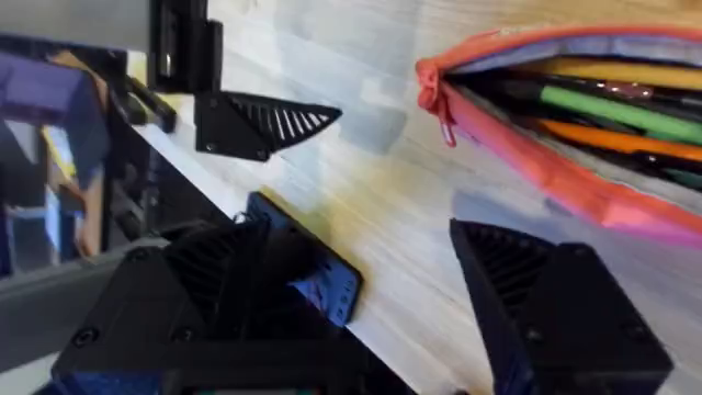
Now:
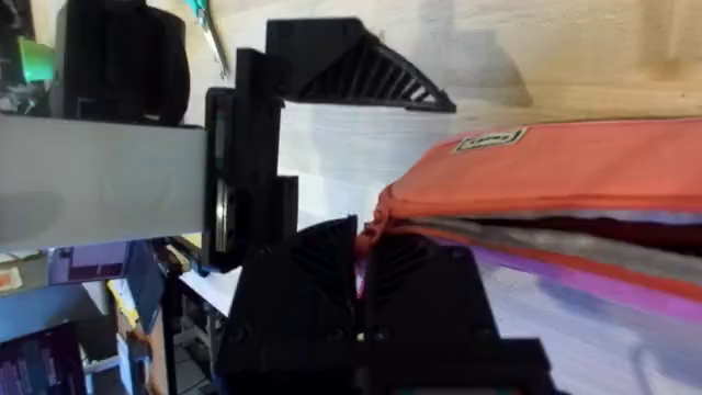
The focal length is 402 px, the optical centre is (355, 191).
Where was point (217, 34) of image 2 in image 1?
out of view
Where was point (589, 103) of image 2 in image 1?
[614, 19]
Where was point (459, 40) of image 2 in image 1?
out of view
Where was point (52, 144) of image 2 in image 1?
out of view
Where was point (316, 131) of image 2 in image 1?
out of view
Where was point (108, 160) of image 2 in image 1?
out of view
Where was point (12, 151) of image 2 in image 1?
out of view
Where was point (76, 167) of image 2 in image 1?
out of view
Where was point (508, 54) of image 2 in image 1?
out of view
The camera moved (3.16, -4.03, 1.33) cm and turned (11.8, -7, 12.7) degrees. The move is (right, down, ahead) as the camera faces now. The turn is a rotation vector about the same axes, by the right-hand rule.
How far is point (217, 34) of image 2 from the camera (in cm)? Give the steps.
Match in image 1: out of view, so can't triangulate
Estimated depth: about 55.5 cm
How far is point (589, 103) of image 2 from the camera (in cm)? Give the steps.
Match in image 1: (614, 19)
Lens distortion: small
With the camera's turn undone = (614, 19) rotated by (-11.8, 7, -12.7) degrees = (628, 43)
Shift in y = 43 - 103 = -60 px
Pixels from centre = 43 - 191 = -148 px
Depth = (focal length * move down - pixels from centre * move ahead) / shift = (402 * (-4.03) - (-148) * 1.33) / (-60) = (-1620.06 - (-196.84)) / (-60) = -1423.22 / (-60) = 23.7 cm
